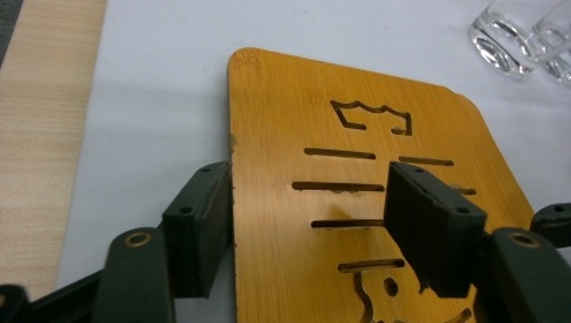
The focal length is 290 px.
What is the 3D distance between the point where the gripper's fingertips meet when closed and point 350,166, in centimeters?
2.1

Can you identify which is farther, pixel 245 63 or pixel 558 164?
pixel 558 164

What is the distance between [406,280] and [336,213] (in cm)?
3.3

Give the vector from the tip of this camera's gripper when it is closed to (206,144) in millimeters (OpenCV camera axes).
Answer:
(-41, -15, 5)

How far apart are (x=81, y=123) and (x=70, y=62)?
0.118ft

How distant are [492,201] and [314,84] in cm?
10.5

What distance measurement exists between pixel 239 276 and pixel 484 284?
0.061m

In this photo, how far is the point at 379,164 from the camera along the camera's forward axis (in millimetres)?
126

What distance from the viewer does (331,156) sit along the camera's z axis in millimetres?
119

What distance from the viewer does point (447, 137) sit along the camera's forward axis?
6.27 inches

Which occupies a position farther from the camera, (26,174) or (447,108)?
(447,108)

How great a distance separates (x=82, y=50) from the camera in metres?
0.142

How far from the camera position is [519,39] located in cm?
22.0

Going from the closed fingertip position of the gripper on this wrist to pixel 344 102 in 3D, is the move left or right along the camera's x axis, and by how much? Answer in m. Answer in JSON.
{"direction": "right", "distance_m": 0.020}

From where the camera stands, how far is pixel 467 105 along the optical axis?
0.588 feet

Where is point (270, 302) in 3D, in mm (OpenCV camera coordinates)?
(-5, 45, 93)

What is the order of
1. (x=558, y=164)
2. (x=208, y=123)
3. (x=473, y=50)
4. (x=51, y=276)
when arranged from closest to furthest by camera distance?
(x=51, y=276), (x=208, y=123), (x=558, y=164), (x=473, y=50)

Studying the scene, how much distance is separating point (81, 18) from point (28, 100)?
0.056 metres

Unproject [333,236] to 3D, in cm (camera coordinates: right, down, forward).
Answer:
(1.9, 2.8, 11.1)

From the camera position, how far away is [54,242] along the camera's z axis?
0.328ft

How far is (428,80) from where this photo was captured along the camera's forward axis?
198mm

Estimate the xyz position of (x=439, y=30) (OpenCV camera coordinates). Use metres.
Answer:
(0.127, -0.108, 0.237)

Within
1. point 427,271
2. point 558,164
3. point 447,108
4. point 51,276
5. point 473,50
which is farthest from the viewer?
point 473,50

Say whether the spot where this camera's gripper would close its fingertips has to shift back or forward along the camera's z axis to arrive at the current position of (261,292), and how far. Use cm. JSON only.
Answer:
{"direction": "back", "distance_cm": 2.0}

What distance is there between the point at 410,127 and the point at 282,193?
0.294 feet

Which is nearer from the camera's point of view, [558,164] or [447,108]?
[447,108]

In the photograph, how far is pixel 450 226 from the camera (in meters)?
0.066
